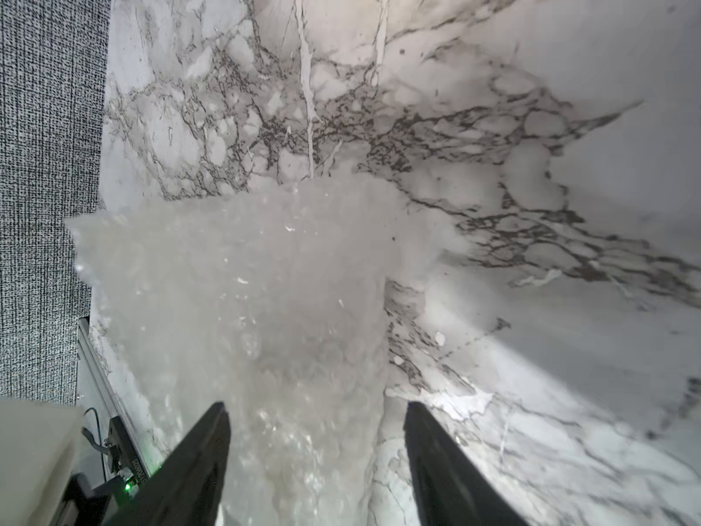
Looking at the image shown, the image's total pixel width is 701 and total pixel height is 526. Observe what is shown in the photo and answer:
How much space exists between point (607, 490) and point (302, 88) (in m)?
0.21

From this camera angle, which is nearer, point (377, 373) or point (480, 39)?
point (480, 39)

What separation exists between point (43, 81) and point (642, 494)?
0.64 meters

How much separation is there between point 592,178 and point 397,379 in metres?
0.11

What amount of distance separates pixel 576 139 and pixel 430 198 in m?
0.05

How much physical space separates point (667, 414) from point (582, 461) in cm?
2.9

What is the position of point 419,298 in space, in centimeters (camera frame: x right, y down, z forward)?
(3.1, 1.5, 14.3)

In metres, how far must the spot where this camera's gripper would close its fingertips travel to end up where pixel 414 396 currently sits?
0.07

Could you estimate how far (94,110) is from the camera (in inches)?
15.81

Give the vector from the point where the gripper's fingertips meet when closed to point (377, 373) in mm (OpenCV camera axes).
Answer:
(23, 4, 60)

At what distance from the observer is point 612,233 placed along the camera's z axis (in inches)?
4.18

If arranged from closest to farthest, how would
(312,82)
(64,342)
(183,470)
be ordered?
(183,470)
(312,82)
(64,342)

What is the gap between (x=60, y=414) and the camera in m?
0.09

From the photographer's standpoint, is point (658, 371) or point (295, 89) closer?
point (658, 371)

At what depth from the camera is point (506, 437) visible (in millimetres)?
126

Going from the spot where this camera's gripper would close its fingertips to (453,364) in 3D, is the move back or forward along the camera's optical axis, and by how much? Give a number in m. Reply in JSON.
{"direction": "forward", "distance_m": 0.040}

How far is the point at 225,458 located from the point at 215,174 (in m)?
0.20

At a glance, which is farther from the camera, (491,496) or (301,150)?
(301,150)

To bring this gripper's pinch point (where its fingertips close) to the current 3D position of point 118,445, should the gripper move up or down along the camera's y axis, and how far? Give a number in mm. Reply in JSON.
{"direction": "down", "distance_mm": 184}

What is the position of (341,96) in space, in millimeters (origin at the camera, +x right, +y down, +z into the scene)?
(-6, -85, 160)

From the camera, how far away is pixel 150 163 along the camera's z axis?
297 millimetres

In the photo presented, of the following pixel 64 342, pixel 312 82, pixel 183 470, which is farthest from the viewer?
pixel 64 342

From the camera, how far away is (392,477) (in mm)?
154

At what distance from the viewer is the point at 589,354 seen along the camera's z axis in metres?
0.11

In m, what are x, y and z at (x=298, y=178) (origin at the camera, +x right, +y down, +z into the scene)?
(-0.033, -0.049, 0.180)

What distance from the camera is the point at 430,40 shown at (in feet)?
0.44

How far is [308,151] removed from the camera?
6.86 inches
